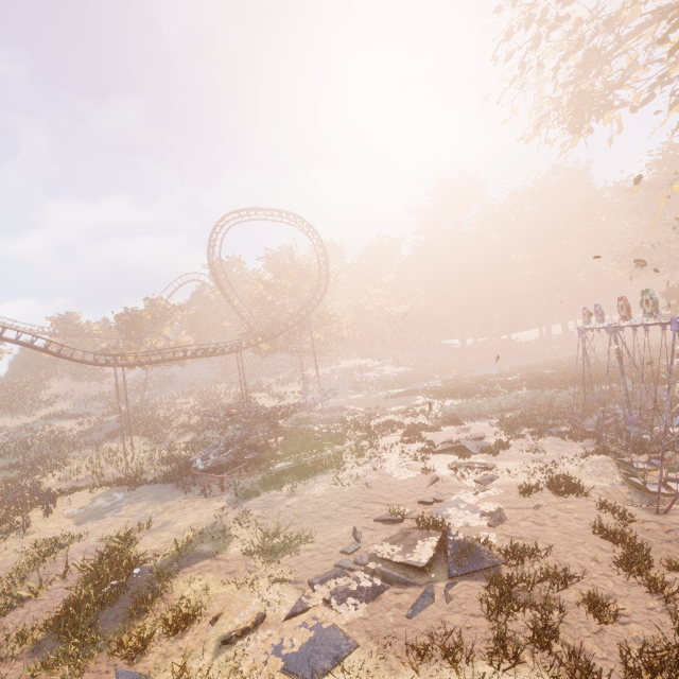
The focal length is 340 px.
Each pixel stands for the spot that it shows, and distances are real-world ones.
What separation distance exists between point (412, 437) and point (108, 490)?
2076cm

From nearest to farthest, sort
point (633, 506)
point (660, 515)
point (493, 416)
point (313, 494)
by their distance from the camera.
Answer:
point (660, 515) < point (633, 506) < point (313, 494) < point (493, 416)

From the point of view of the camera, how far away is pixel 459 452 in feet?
63.5

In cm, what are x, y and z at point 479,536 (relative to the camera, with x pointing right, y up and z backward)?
(466, -658, -1134)

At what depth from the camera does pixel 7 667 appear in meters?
8.45

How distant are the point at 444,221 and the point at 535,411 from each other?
61.4m

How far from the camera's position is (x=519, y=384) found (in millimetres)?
33469

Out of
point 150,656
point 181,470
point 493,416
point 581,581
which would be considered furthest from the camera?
point 493,416

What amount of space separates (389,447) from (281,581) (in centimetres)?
1282

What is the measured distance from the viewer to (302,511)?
48.7 ft

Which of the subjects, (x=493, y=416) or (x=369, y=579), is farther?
(x=493, y=416)

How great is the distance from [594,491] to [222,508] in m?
16.0

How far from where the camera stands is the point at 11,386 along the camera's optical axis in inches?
2240

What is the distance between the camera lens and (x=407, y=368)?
208 feet

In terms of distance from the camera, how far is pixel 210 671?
7539mm

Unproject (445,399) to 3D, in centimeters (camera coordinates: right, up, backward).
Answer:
(1030, -585, -3312)

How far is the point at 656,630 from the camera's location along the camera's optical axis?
23.1 feet

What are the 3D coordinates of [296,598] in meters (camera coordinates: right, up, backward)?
(-1.23, -7.41, -9.70)

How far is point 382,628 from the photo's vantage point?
8195 millimetres

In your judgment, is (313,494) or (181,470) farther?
(181,470)

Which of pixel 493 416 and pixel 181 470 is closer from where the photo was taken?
pixel 181 470

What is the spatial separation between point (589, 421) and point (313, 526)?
766 inches

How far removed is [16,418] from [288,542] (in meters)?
54.6
